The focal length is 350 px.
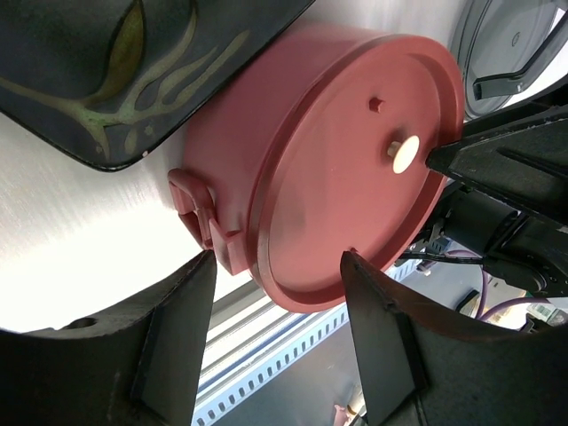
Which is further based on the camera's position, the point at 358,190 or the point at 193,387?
the point at 358,190

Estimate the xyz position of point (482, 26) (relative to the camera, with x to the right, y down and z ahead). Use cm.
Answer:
(14.8, -14.3, 25.7)

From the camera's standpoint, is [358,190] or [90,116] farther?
[358,190]

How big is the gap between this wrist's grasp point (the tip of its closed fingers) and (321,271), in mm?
52

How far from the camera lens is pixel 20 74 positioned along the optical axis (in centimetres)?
10.8

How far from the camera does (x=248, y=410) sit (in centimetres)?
36.1

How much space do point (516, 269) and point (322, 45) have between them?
0.303m

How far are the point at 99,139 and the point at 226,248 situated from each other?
0.062m

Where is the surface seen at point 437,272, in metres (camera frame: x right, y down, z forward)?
(0.231, 0.086, 0.524)

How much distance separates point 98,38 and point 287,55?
71 mm

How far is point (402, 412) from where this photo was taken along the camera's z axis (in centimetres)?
7.8

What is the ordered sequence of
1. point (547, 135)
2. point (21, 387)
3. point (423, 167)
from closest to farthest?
point (21, 387), point (547, 135), point (423, 167)

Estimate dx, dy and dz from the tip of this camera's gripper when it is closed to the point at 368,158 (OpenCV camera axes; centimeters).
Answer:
(4.3, -4.8, 2.2)

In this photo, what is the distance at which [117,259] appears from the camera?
183 millimetres

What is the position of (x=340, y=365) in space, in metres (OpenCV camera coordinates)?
(0.074, 0.200, 0.463)

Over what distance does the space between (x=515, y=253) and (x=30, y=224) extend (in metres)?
0.381

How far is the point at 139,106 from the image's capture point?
135 mm

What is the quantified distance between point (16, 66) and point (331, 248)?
152mm

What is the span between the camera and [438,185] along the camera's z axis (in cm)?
21.8

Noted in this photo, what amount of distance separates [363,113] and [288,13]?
5.6cm

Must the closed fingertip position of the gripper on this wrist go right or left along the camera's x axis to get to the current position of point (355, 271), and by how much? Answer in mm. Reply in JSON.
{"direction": "right", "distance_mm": 27}

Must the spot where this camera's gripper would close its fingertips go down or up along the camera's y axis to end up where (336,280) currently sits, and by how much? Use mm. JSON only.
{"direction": "down", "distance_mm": 20}

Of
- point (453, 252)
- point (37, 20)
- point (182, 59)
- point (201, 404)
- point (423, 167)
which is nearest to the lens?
point (37, 20)

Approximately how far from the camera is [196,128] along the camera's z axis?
15.9 centimetres

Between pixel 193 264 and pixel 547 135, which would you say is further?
pixel 547 135

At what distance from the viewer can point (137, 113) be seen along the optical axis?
0.443 ft

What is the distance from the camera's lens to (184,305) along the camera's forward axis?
0.099 meters
